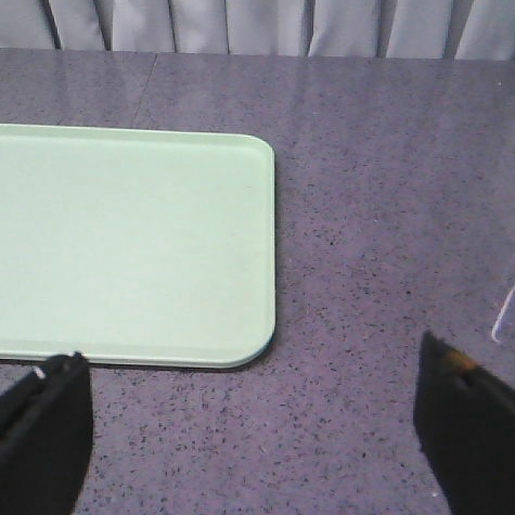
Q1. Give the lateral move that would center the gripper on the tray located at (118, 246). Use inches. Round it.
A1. 4 inches left

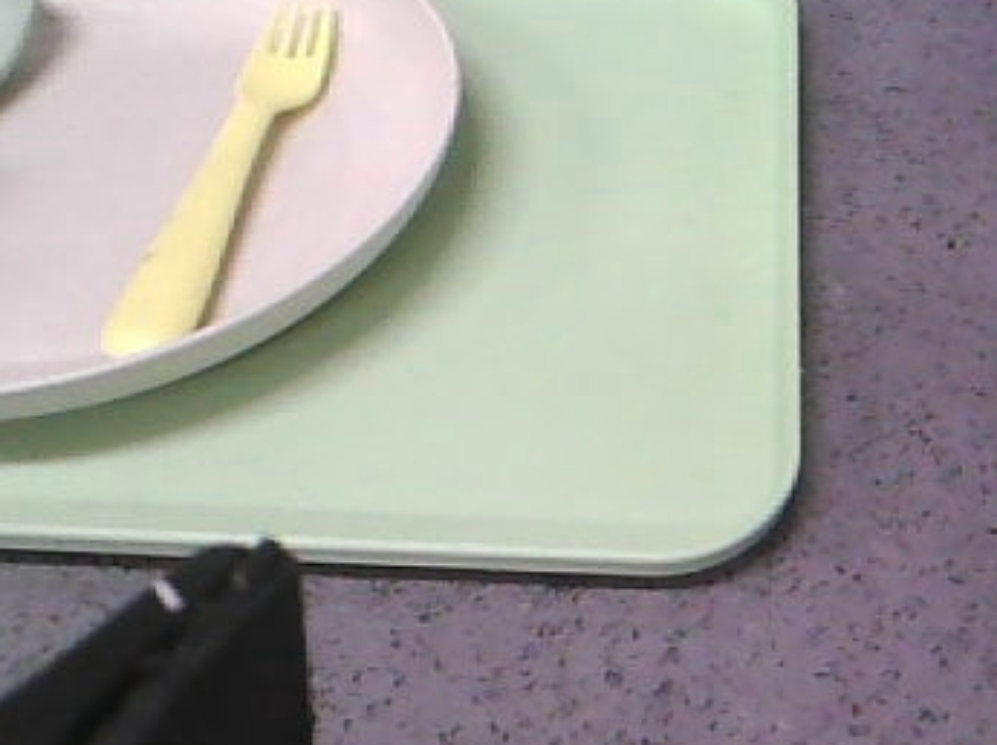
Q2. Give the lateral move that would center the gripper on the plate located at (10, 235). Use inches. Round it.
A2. 8 inches left

